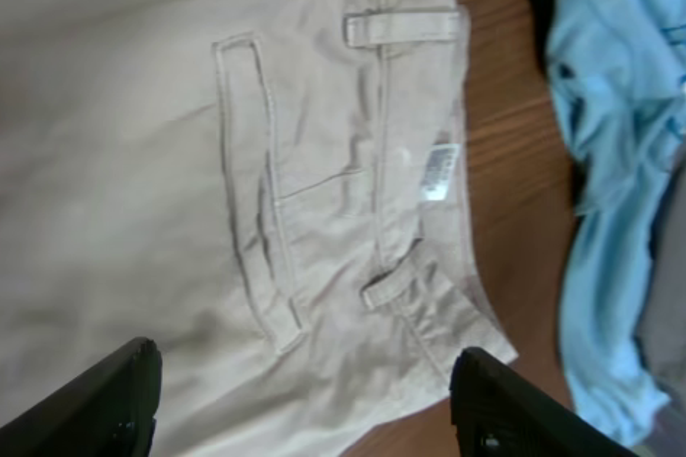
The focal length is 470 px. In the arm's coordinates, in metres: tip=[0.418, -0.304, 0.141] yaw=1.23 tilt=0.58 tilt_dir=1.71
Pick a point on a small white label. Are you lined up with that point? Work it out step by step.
Small white label: at (435, 179)
Where the gripper would land: (177, 241)
Gap right in the picture ≈ 0.154 m
Gap up in the picture ≈ 0.010 m
Picture right, in the arm's axes = (cos(yaw), sin(yaw)) = (cos(1.23), sin(1.23)) = (0.334, 0.942)
Picture up, in the arm's axes = (-sin(yaw), cos(yaw)) = (-0.942, 0.334)
Move = gap right × picture right + gap up × picture up = 0.154 × (0.334, 0.942) + 0.010 × (-0.942, 0.334) = (0.042, 0.148) m
New position = tip + move = (0.418, -0.304) + (0.042, 0.148) = (0.460, -0.156) m
Distance to move = √(0.042² + 0.148²) = 0.154 m
Lined up (within 0.02 m)? 0.154 ≥ 0.02, so no
